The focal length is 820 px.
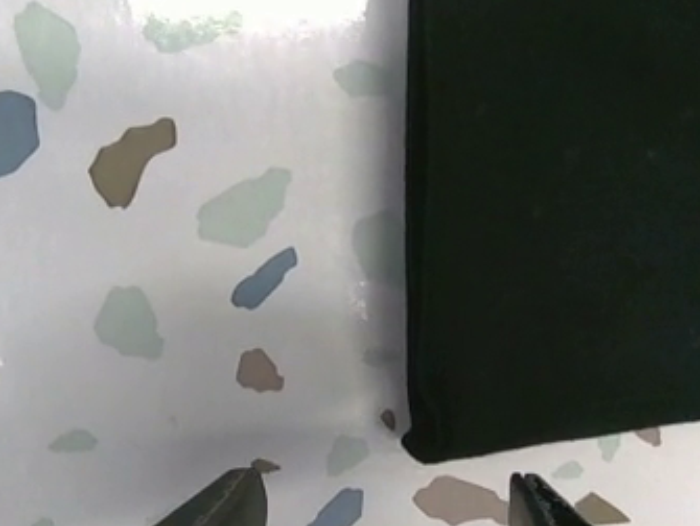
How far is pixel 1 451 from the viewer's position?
162mm

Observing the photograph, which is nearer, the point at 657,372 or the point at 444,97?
the point at 444,97

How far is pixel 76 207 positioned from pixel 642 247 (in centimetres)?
12.0

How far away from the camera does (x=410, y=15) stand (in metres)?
0.164

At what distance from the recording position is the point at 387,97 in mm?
169

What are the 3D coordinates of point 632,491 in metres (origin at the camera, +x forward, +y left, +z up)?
(0.205, -0.075, -0.060)

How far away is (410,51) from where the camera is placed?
0.166 metres

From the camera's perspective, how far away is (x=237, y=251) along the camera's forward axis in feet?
0.546

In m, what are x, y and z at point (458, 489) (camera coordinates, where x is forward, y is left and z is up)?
(0.191, -0.026, -0.055)

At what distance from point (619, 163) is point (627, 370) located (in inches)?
1.92

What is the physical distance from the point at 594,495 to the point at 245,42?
0.450 feet

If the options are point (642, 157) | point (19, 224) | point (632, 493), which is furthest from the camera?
point (632, 493)

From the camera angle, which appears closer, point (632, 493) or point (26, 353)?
point (26, 353)

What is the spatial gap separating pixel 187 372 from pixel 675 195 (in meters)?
0.115

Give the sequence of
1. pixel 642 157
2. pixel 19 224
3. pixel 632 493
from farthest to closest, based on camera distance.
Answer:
1. pixel 632 493
2. pixel 642 157
3. pixel 19 224

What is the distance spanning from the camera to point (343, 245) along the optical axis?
17.2 centimetres

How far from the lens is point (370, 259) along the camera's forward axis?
6.86 inches

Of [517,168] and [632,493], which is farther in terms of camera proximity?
[632,493]

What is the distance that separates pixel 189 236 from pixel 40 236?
2.6 centimetres

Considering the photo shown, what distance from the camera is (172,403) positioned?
6.65 inches

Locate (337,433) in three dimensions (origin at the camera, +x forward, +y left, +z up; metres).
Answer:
(0.180, 0.003, -0.038)

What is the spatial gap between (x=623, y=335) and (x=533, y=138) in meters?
0.052

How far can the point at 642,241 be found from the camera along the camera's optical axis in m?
0.182
